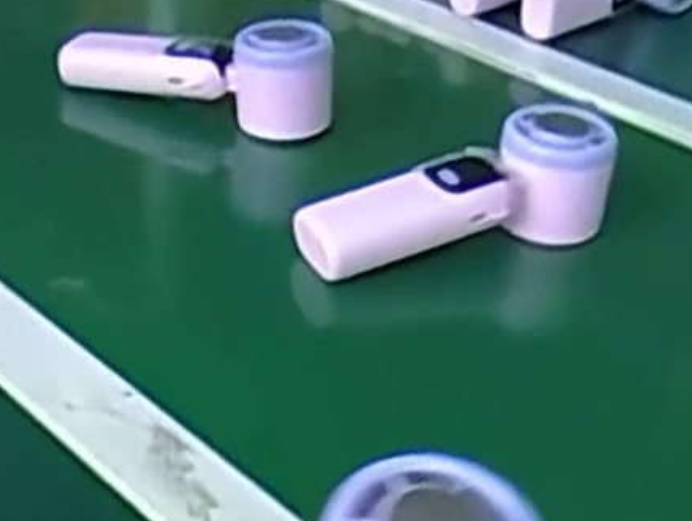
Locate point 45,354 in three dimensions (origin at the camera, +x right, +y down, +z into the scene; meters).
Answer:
(-0.128, 0.040, 0.543)

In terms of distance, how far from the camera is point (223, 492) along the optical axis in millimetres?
474

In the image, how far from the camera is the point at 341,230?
61.5cm

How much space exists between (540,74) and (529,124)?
0.21m

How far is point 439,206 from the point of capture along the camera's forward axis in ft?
2.04

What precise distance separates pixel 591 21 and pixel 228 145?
0.30 m

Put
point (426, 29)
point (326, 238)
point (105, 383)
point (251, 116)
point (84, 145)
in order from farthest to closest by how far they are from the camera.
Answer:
point (84, 145), point (426, 29), point (251, 116), point (326, 238), point (105, 383)

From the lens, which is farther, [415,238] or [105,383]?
[415,238]

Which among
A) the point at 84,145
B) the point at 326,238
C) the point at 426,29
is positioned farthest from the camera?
the point at 84,145

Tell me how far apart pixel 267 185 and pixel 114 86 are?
0.12 metres

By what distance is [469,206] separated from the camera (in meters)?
0.62

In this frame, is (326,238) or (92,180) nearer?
(326,238)

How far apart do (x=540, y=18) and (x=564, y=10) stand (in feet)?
0.07

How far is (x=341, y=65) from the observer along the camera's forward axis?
1.01 metres

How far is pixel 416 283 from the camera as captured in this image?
64.3 cm

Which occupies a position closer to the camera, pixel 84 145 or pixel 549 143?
pixel 549 143

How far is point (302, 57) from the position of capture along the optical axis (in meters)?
0.72

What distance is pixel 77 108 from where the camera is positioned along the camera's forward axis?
30.75 inches

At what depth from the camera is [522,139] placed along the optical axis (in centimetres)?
64.3

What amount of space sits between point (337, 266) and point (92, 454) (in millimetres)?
159

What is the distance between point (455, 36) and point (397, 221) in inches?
12.94

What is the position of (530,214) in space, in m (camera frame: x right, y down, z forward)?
(0.092, -0.023, 0.642)

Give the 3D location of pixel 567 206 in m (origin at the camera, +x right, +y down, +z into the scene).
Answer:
(0.111, -0.027, 0.646)
